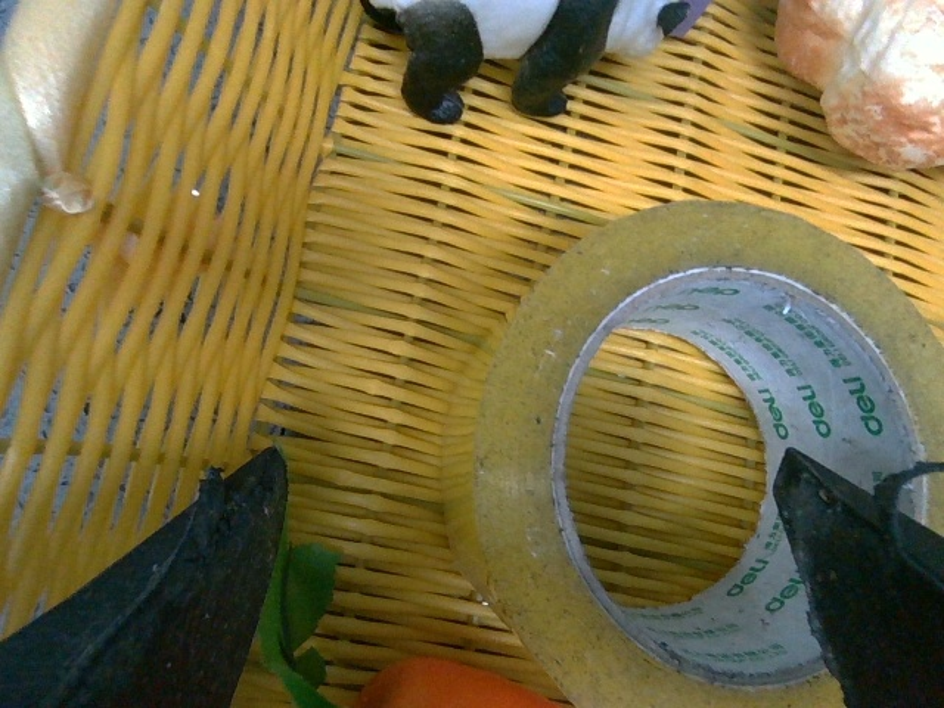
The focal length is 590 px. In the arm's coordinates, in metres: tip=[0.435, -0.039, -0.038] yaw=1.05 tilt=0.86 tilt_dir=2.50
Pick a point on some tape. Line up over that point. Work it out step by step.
Tape: at (831, 354)
Where the gripper would land: (526, 472)
Error right in the picture ≈ 0.072 m
Error up in the picture ≈ 0.030 m
Picture right, in the arm's axes = (cos(yaw), sin(yaw)) = (cos(1.05), sin(1.05)) = (0.498, 0.867)
Picture up, in the arm's axes = (-sin(yaw), cos(yaw)) = (-0.867, 0.498)
Move = error right × picture right + error up × picture up = 0.072 × (0.498, 0.867) + 0.030 × (-0.867, 0.498) = (0.010, 0.077) m
Target = tip + move = (0.435, -0.039) + (0.010, 0.077) = (0.445, 0.038) m
Distance to move = √(0.010² + 0.077²) = 0.078 m
Already lined up (within 0.02 m)? 0.078 ≥ 0.02, so no
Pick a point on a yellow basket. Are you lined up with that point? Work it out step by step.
Yellow basket: at (289, 264)
Where the gripper would land: (526, 472)
Error right in the picture ≈ -0.053 m
Error up in the picture ≈ 0.056 m
Picture right, in the arm's axes = (cos(yaw), sin(yaw)) = (cos(1.05), sin(1.05)) = (0.498, 0.867)
Picture up, in the arm's axes = (-sin(yaw), cos(yaw)) = (-0.867, 0.498)
Move = error right × picture right + error up × picture up = -0.053 × (0.498, 0.867) + 0.056 × (-0.867, 0.498) = (-0.075, -0.018) m
Target = tip + move = (0.435, -0.039) + (-0.075, -0.018) = (0.360, -0.057) m
Distance to move = √((-0.075)² + (-0.018)²) = 0.077 m
Lined up (within 0.02 m)? 0.077 ≥ 0.02, so no
